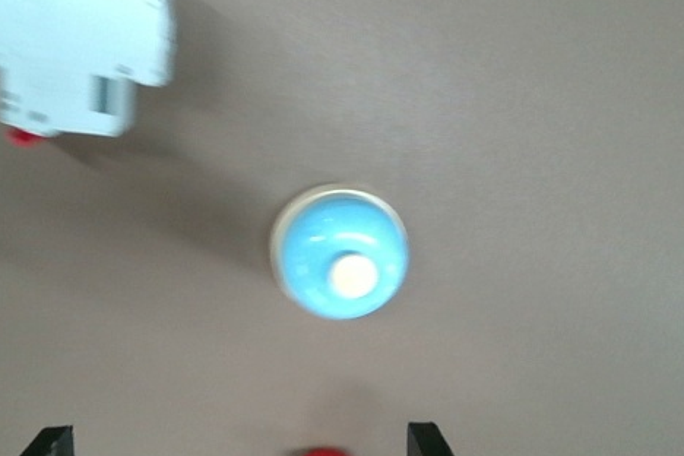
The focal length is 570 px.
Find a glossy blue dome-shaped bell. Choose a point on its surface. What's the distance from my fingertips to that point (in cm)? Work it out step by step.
Where the fingertips would meet: pixel (240, 434), depth ~ 16.4 cm
Glossy blue dome-shaped bell: pixel (338, 237), depth ~ 24.9 cm
Forward = object depth - fingertip depth = 24.9 - 16.4 = 8.5 cm
Right of the fingertips ~ 3.7 cm
Down from the fingertips ~ -5.6 cm
Total distance = sqrt(forward**2 + right**2 + down**2) = sqrt(8.5**2 + 3.7**2 + (-5.6)**2) = 10.8 cm
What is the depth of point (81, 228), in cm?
27.0
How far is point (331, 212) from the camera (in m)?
0.25
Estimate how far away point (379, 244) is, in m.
0.25
